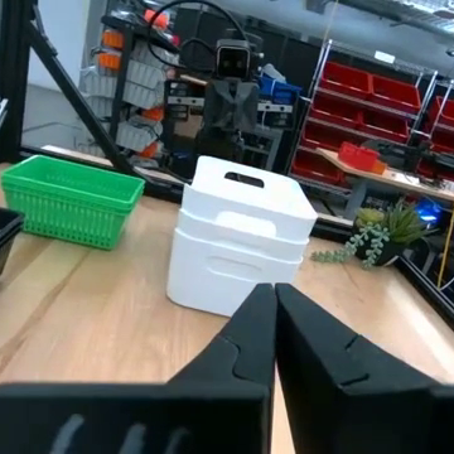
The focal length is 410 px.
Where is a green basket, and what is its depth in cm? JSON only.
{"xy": [75, 199], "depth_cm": 45.7}
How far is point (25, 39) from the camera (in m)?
0.64
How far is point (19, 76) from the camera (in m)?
0.66
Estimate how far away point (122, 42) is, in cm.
236.0
